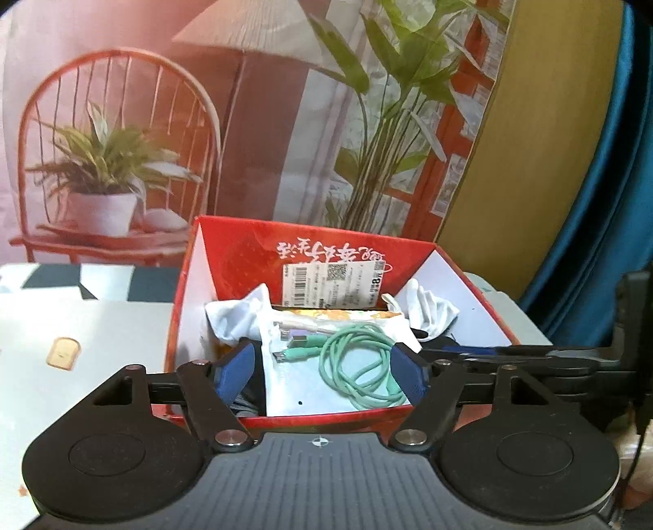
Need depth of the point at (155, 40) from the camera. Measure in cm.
30.3 cm
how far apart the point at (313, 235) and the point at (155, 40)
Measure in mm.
390 mm
